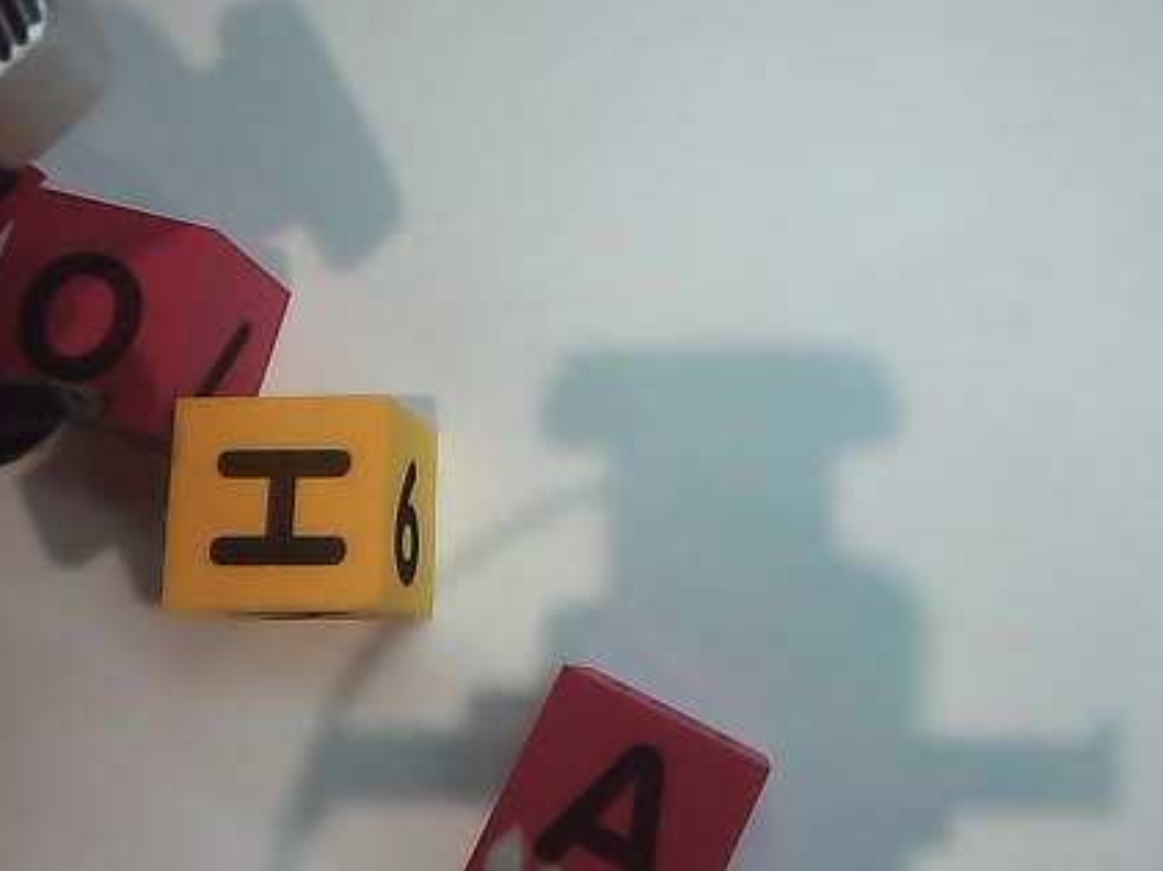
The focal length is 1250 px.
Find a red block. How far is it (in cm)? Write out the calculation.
Pixel: (133, 307)
Edge pixels: (104, 391), (169, 218)
Size in the image = √((169 - 104)² + (391 - 218)²) = 185 px
Physical size ≈ 4.4 cm
Depth = focal length × physical size / size in the image = 1250 × 4.4 / 185 = 29.7 cm
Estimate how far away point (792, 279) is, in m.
0.340
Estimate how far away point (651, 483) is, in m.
0.332
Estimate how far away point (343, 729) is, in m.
0.325
